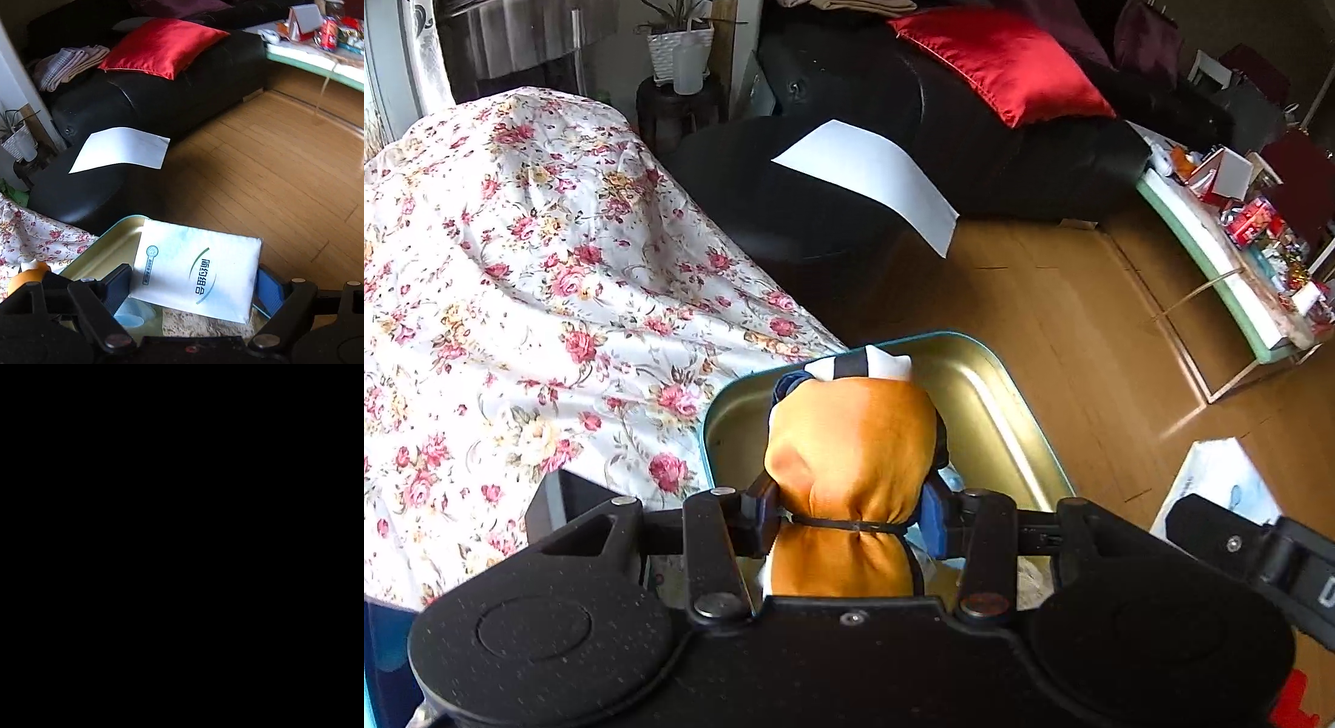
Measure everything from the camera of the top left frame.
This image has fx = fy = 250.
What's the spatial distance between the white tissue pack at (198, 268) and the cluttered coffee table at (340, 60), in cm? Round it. Around 100 centimeters
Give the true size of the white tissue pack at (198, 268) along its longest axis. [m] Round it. Around 0.06 meters
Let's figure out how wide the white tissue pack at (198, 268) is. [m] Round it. Around 0.04 meters
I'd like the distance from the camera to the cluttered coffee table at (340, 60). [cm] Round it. Around 72 centimeters
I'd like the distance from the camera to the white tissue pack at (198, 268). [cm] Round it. Around 13 centimeters
